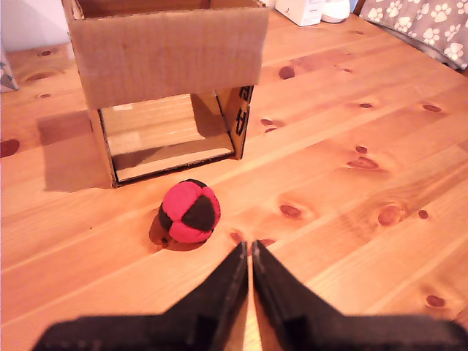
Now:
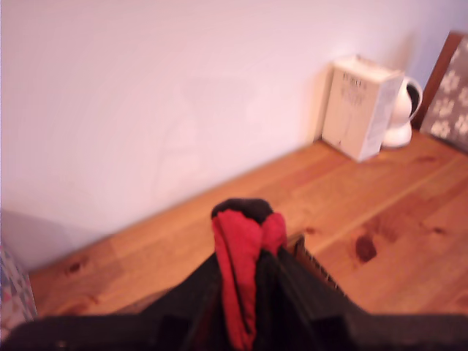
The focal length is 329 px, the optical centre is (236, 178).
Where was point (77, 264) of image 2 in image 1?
[48, 52]
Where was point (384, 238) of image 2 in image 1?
[303, 69]
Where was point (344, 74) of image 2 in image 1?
out of view
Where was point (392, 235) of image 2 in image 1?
[310, 68]
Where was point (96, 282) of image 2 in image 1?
[64, 63]
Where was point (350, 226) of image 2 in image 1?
[279, 59]
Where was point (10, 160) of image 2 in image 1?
out of view
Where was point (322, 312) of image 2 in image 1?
on the gripper
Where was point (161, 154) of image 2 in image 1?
out of view
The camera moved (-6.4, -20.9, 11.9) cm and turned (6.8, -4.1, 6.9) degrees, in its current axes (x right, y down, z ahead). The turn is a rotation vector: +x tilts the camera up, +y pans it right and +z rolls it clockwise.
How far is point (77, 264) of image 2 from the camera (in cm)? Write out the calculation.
In image 1: (48, 52)
Lens distortion: small
Without the rotation = (48, 52) rotated by (-6.8, 4.1, -6.9) degrees = (73, 119)
Shift in y = 119 − 264 = -145 px
Pixels from centre = 119 − 178 = -59 px
Depth = (focal length × move down − pixels from centre × move ahead) / shift = (329 × (-20.9) − (-59) × 11.9) / (-145) = (-6876.1 − (-702.1)) / (-145) = -6174 / (-145) = 42.6 cm
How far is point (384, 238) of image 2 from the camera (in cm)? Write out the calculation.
In image 1: (303, 69)
Lens distortion: small
Without the rotation = (303, 69) rotated by (-6.8, 4.1, -6.9) degrees = (314, 101)
Shift in y = 101 − 238 = -137 px
Pixels from centre = 101 − 178 = -77 px
Depth = (focal length × move down − pixels from centre × move ahead) / shift = (329 × (-20.9) − (-77) × 11.9) / (-137) = (-6876.1 − (-916.3)) / (-137) = -5959.8 / (-137) = 43.5 cm
